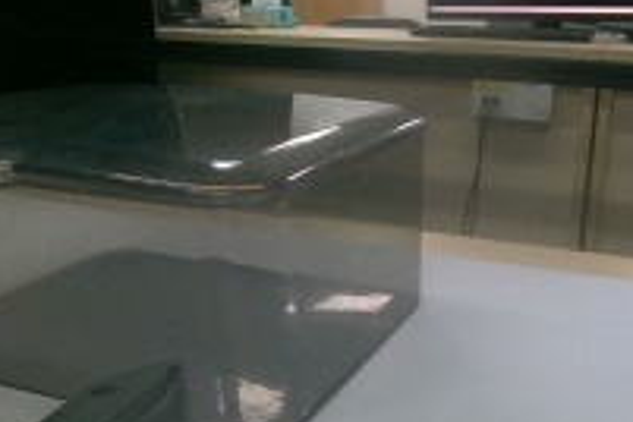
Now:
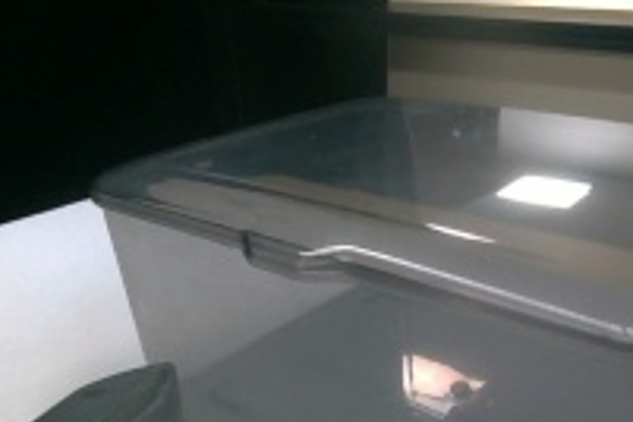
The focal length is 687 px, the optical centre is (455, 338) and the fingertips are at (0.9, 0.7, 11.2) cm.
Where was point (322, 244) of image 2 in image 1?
out of view
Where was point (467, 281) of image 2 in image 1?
[100, 171]
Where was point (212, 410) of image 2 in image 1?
out of view
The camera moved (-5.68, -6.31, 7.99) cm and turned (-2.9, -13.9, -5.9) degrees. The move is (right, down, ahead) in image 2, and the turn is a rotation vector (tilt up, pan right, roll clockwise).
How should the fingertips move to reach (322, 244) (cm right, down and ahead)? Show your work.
In image 1: out of view, so can't triangulate
Estimated depth ≈ 18.9 cm
Right of the camera = (x − centre x) × depth / focal length = (322 − 455) × 18.9 / 687 = -3.7 cm
Down from the camera = (y − centre y) × depth / focal length = (244 − 338) × 18.9 / 687 = -2.6 cm
Offset = (right, down, depth) − fingertips = (-3.7, -2.6, 18.9) − (0.9, 0.7, 11.2) = (-4.6, -3.3, 7.7) cm
Is that point where the fingertips would close? no
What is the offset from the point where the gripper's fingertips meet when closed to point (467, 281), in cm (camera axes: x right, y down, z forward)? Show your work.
In image 1: (100, 171)
Lens distortion: small
Corrected for the turn = (100, 171) rotated by (2.9, 13.9, 5.9) degrees = (306, 124)
Disparity in x = 306 − 467 = -161 px
Pixels from centre = 306 − 455 = -149 px
Depth = (focal length × move right − pixels from centre × move ahead) / disparity = (687 × (-5.68) − (-149) × 7.99) / (-161) = (-3902.16 − (-1190.51)) / (-161) = -2711.65 / (-161) = 16.8 cm
Right of the camera = (x − centre x) × depth / focal length = (467 − 455) × 16.8 / 687 = 0.3 cm
Down from the camera = (y − centre y) × depth / focal length = (281 − 338) × 16.8 / 687 = -1.4 cm
Offset = (right, down, depth) − fingertips = (0.3, -1.4, 16.8) − (0.9, 0.7, 11.2) = (-0.6, -2.1, 5.6) cm
Is that point where the fingertips would close? no
